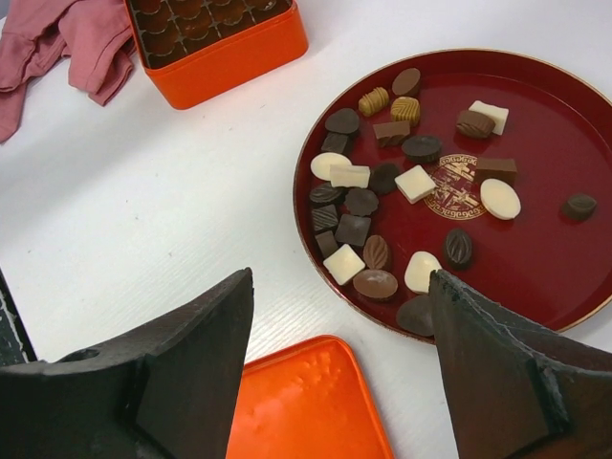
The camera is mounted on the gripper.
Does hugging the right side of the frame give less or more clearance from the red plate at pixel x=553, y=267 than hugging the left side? less
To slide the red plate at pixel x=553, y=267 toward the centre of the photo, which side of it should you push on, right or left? right
